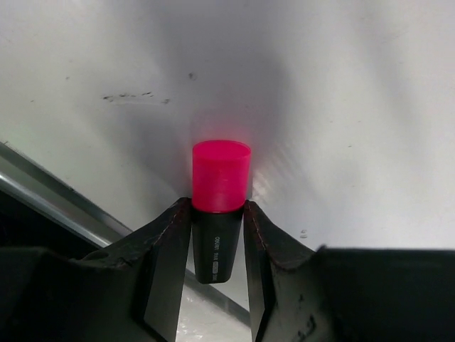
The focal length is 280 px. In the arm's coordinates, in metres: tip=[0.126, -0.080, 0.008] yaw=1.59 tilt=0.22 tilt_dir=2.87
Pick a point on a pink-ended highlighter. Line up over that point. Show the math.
Pink-ended highlighter: at (220, 160)
Going straight down, the gripper lands at: (216, 204)
Gap right in the image ≈ 0.003 m
Gap up in the image ≈ 0.036 m
Image right, in the arm's axes = (cos(yaw), sin(yaw)) = (cos(1.59), sin(1.59)) = (-0.019, 1.000)
Image up, in the arm's axes = (-sin(yaw), cos(yaw)) = (-1.000, -0.019)
Move = gap right · image right + gap up · image up = 0.003 · (-0.019, 1.000) + 0.036 · (-1.000, -0.019) = (-0.036, 0.002) m
New position = tip + move = (0.126, -0.080) + (-0.036, 0.002) = (0.090, -0.078) m
Length of the move = √((-0.036)² + 0.002²) = 0.036 m
Lined up before the move (within 0.02 m)? 0.036 ≥ 0.02, so no
